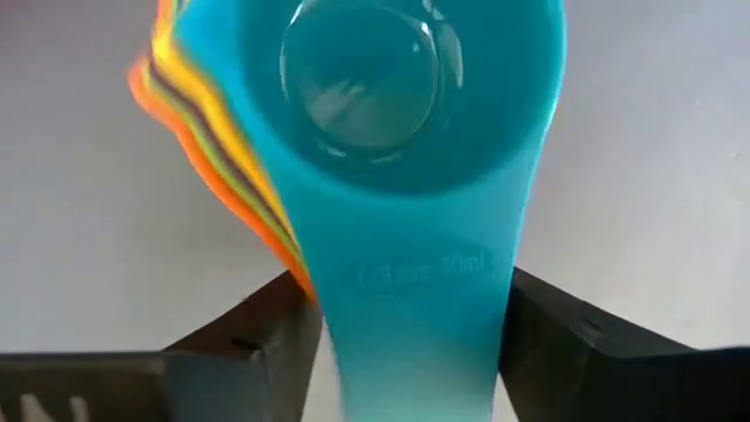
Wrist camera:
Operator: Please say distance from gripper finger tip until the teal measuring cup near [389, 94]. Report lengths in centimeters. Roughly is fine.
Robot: 5 centimeters, roughly.
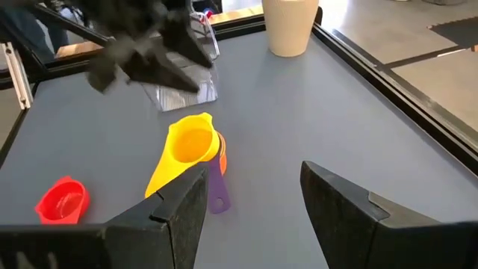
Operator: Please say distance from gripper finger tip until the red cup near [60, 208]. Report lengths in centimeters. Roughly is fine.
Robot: 39 centimeters, roughly.
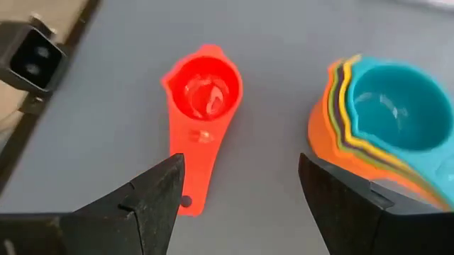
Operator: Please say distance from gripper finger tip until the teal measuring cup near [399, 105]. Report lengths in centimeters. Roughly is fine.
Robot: 13 centimeters, roughly.
